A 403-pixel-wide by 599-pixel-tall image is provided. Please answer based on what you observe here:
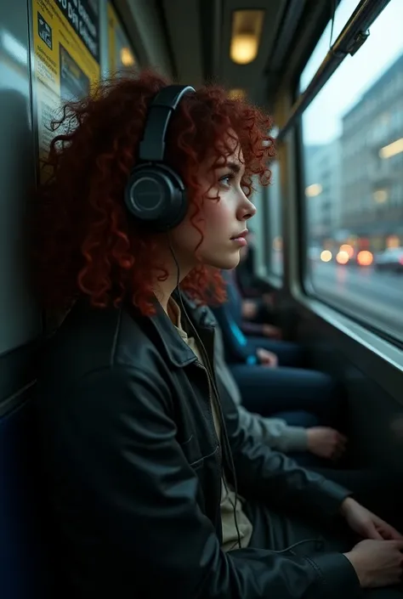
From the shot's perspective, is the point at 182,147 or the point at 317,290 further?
the point at 317,290

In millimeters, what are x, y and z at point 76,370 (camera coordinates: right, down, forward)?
(-191, 108, 767)

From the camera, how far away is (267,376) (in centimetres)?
239

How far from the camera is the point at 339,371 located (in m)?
2.29

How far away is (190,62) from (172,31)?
62 centimetres

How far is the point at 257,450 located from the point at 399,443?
45 centimetres

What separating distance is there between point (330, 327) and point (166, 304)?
1.62 m

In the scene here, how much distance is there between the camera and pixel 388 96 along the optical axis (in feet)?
7.14

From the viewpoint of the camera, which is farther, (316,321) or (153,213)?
(316,321)

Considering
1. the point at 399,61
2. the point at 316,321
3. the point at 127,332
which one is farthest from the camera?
the point at 316,321

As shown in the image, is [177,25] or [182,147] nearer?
[182,147]

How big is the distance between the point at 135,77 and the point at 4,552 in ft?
2.92

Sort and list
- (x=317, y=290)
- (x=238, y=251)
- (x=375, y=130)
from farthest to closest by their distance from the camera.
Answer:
(x=317, y=290), (x=375, y=130), (x=238, y=251)

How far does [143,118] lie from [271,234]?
5.78 m

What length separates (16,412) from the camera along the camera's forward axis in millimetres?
884

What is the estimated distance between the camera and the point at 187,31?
2.67m

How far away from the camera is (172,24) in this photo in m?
2.56

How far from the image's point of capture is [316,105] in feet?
8.98

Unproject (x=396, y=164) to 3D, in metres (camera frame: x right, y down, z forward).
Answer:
(0.84, -0.59, 2.16)

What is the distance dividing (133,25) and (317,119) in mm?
1527

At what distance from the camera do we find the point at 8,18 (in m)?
0.88

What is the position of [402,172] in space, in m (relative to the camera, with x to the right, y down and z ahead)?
(0.85, -0.54, 2.12)

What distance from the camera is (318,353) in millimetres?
2811
